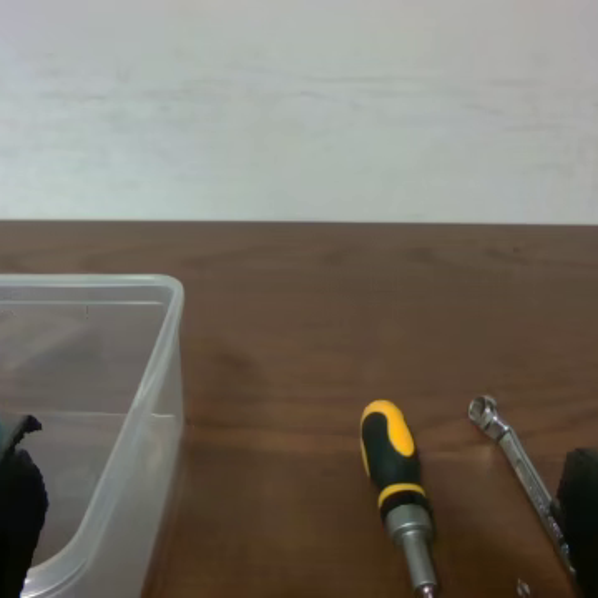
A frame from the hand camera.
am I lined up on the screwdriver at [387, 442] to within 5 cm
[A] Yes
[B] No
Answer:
B
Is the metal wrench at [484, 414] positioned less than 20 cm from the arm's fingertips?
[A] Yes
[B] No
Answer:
B
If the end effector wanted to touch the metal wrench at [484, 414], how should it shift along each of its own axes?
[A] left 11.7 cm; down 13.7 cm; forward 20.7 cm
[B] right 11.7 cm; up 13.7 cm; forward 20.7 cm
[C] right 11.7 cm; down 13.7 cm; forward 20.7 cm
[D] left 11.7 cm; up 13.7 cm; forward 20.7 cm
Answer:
C
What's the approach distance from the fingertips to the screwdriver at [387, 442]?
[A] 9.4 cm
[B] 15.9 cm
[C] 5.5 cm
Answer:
B
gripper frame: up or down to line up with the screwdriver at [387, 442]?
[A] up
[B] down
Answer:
B
